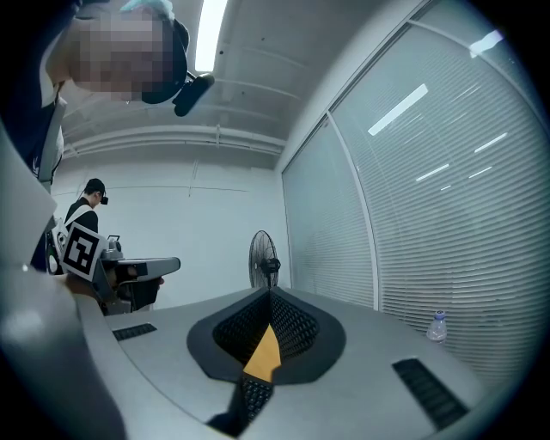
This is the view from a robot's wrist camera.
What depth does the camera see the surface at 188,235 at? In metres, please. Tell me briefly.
From the lens, the surface at 188,235 is about 1.40 meters away.
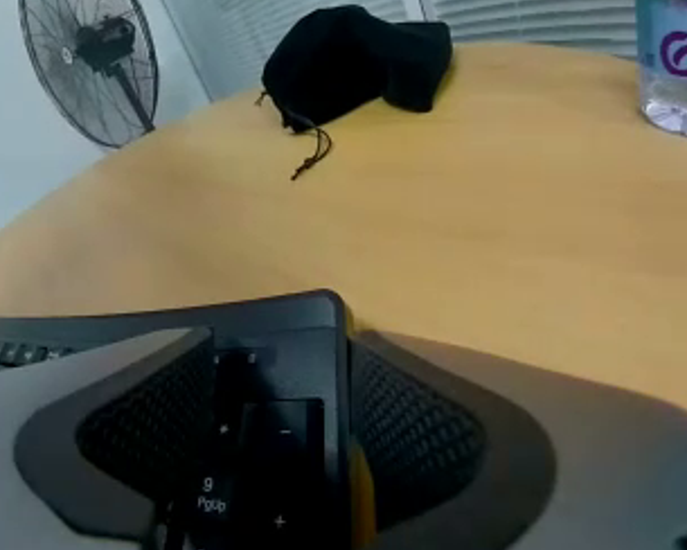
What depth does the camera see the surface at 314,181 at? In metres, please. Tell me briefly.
From the lens, the surface at 314,181 is about 0.25 meters away.
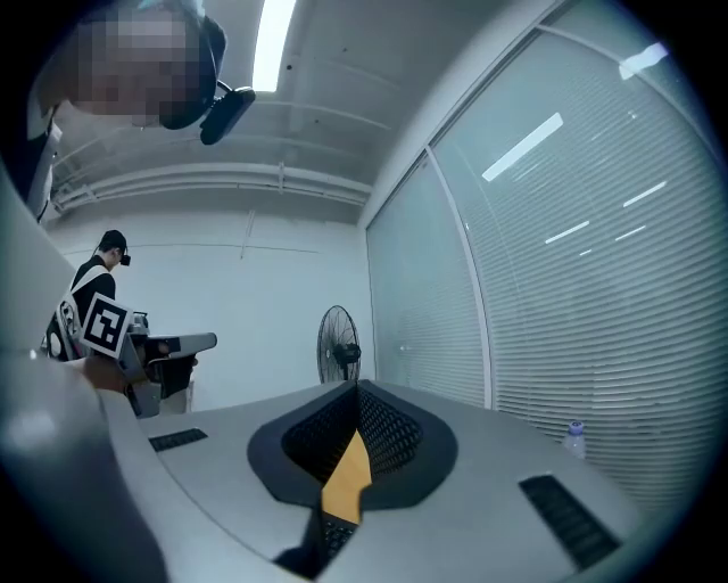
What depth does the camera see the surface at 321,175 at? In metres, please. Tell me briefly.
From the lens, the surface at 321,175 is about 1.52 meters away.
